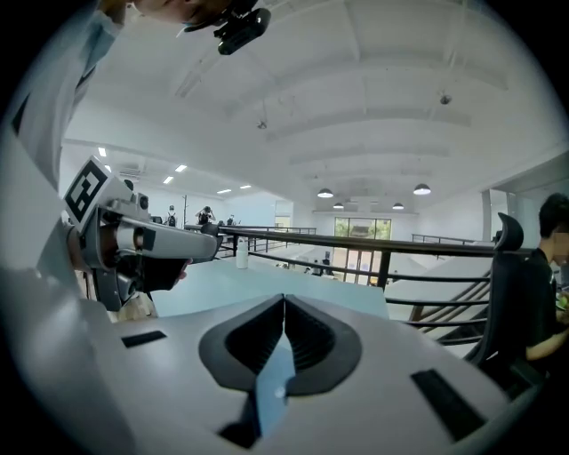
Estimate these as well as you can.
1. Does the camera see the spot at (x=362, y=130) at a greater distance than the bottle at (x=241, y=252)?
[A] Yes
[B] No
[A]
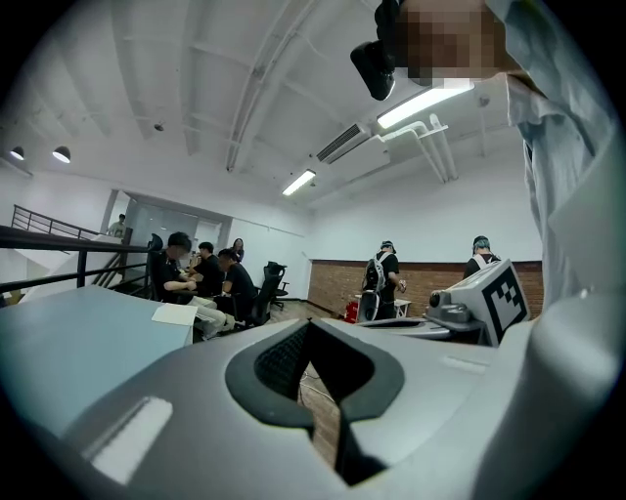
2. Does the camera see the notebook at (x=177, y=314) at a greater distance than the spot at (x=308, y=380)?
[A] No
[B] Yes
[A]
